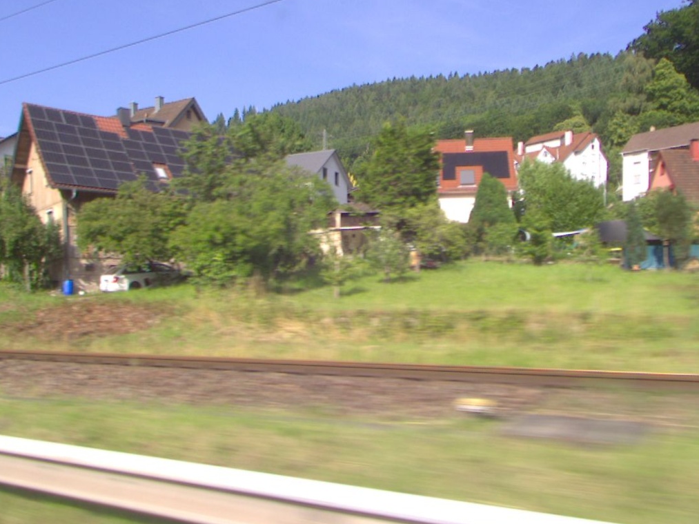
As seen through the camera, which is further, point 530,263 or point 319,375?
point 530,263

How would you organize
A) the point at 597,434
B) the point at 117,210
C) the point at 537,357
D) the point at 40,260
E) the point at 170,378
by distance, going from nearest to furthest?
the point at 597,434, the point at 170,378, the point at 537,357, the point at 117,210, the point at 40,260

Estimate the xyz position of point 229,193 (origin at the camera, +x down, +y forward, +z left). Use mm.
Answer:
(-2998, 31383, 5519)

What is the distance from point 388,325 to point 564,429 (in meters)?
11.7

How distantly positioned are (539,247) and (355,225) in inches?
473

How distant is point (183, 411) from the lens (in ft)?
22.7

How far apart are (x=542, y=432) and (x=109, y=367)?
23.9 ft

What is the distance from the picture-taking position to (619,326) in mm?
14259

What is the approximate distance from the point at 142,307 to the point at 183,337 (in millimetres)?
3789

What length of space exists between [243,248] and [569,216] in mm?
42434

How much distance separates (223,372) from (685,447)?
240 inches

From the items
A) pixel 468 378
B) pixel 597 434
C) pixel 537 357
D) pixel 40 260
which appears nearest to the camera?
pixel 597 434

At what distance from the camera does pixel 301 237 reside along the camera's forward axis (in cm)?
2685

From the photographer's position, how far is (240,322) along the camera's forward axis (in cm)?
1908

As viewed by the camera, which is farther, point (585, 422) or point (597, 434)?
point (585, 422)

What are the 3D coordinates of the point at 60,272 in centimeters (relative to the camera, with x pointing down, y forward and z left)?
(53, 3414, 1462)

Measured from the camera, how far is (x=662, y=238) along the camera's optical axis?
43626 mm

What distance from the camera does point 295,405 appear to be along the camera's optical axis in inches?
306

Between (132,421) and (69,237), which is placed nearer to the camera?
(132,421)

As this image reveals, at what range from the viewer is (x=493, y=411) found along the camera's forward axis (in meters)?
6.75

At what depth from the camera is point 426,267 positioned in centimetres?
3574

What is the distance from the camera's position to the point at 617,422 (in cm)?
594

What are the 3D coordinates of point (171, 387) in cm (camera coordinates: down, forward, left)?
(164, 909, 243)
